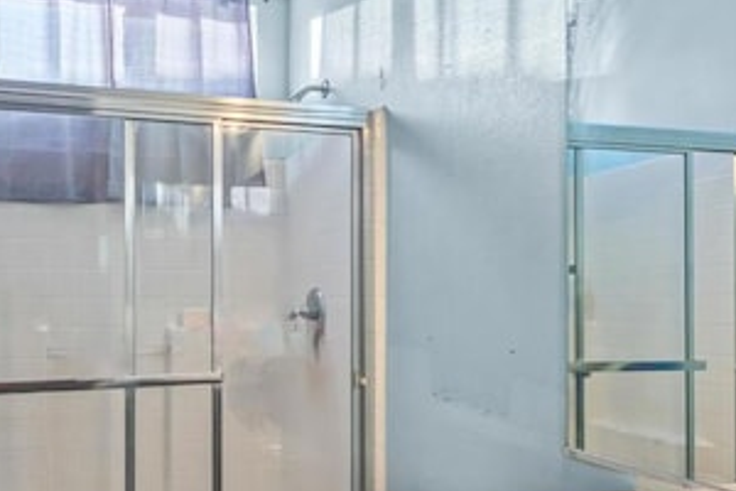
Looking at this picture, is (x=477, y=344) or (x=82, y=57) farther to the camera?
(x=82, y=57)

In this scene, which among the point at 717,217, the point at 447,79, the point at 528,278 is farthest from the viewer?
the point at 447,79

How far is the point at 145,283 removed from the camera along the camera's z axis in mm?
2290

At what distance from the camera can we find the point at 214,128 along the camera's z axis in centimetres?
237

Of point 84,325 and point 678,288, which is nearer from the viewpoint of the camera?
point 678,288

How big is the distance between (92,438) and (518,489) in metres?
1.24

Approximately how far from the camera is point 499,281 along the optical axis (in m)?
1.82

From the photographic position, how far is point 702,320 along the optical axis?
4.43 feet

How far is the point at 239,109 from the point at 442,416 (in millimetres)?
1072

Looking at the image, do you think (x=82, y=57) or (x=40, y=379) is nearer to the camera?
(x=40, y=379)

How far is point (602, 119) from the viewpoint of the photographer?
154 cm

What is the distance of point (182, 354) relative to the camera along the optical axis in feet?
7.61

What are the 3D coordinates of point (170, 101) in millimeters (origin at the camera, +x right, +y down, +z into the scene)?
(-585, -421, 2283)

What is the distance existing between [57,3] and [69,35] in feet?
0.41

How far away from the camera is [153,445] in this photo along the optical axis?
230cm

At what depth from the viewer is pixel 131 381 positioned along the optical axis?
2.26 m

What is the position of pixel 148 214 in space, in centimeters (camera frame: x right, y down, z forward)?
(-66, -9, 231)

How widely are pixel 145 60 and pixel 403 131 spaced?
1275mm

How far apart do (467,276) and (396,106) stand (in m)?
0.65

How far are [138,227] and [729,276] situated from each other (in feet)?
5.21

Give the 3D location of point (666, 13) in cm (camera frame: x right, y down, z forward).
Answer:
(49, -39, 142)

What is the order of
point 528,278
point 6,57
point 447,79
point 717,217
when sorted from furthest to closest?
point 6,57 > point 447,79 > point 528,278 > point 717,217

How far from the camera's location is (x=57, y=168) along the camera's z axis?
7.21ft
